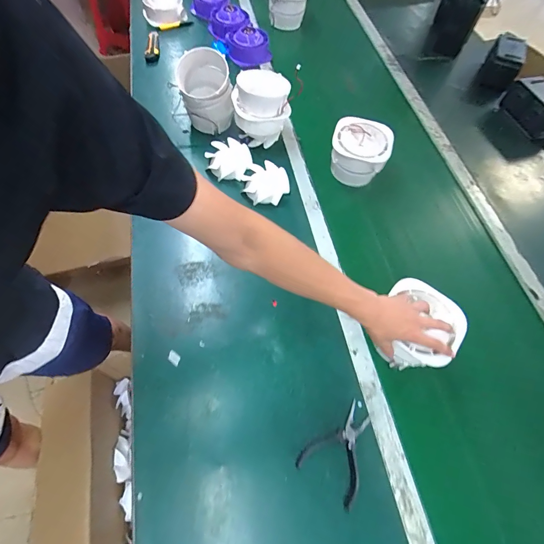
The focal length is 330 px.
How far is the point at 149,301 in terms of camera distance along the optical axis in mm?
656

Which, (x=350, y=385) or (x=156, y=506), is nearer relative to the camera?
(x=156, y=506)

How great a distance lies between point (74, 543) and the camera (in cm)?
71.6

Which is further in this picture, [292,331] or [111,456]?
[111,456]

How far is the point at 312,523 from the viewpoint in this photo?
49.9 cm

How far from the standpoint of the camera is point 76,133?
0.22 metres

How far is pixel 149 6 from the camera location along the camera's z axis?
109.8 centimetres

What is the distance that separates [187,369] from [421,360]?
16.09 inches

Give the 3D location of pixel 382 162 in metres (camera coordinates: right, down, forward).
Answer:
(0.264, -0.263, 0.788)

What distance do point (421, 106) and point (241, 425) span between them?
1.04m

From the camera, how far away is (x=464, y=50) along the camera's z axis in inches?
42.67

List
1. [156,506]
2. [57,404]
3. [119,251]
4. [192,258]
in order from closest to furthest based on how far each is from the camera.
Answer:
[156,506] < [192,258] < [57,404] < [119,251]

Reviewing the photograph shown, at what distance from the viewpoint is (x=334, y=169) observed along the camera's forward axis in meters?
0.87

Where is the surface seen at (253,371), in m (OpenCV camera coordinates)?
(-0.035, 0.185, 0.610)

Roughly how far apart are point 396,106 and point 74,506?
1.47 meters

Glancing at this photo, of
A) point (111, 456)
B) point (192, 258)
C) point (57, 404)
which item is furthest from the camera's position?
point (111, 456)

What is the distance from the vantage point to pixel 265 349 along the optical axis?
0.63 m

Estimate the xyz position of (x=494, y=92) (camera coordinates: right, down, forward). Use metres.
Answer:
(0.693, -0.560, 1.024)

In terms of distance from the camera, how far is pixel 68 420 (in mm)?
836

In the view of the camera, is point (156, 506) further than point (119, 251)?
No

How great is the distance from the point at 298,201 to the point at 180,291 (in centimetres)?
36.2

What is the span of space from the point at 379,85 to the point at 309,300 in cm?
97.5

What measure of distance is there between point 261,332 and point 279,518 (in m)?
0.30
